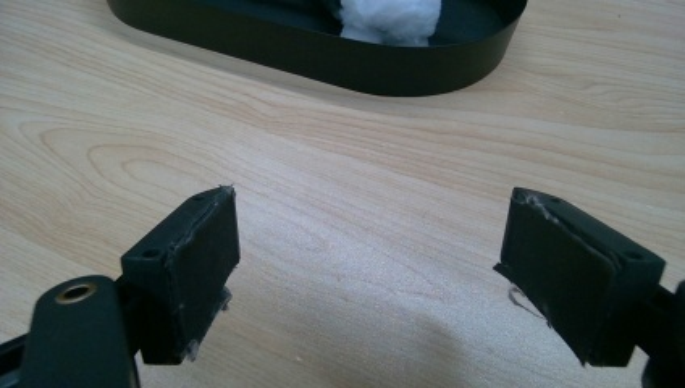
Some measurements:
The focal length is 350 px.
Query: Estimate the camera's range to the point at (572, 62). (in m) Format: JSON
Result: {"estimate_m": 0.215}
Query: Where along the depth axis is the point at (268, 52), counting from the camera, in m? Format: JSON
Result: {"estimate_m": 0.199}
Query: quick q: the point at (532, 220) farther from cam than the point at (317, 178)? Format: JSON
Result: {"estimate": false}
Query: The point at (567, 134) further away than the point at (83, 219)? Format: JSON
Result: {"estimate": true}
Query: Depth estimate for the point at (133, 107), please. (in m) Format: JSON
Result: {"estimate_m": 0.185}
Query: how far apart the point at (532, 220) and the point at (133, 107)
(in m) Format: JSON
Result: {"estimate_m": 0.194}
